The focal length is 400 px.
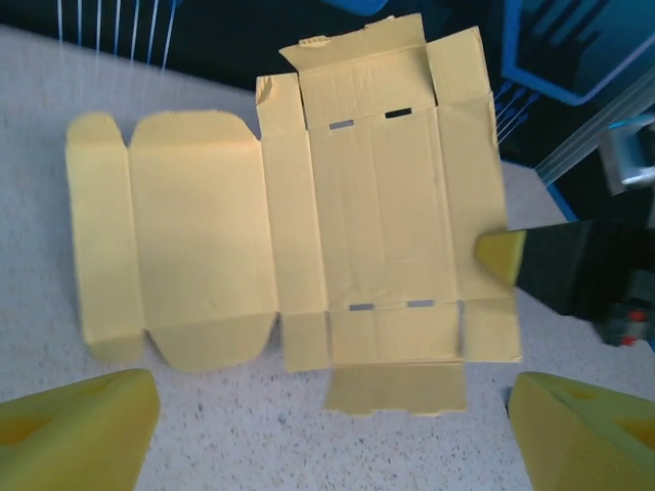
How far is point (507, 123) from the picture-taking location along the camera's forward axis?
742 millimetres

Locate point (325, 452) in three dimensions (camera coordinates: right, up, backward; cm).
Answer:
(-0.1, -16.5, -31.5)

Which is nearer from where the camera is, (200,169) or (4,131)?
(200,169)

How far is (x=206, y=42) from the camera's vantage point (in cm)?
50.0

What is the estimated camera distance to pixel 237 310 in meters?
0.31

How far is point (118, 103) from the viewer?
427 millimetres

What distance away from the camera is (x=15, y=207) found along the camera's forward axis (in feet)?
1.04

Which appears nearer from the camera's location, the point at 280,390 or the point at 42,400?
the point at 42,400

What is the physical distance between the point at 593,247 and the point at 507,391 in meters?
0.27

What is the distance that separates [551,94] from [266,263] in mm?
654

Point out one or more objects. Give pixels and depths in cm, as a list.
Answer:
- paper box [379, 215]: 30.2 cm

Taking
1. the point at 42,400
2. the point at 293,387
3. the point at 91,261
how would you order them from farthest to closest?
the point at 293,387
the point at 91,261
the point at 42,400

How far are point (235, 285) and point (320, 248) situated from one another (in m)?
0.07

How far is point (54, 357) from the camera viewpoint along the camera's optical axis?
270 millimetres

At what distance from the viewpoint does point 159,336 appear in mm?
298

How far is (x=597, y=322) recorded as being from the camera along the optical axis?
22.6 cm

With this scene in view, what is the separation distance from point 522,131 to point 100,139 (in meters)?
0.74

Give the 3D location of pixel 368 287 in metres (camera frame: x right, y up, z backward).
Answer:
(0.032, -0.033, -0.307)
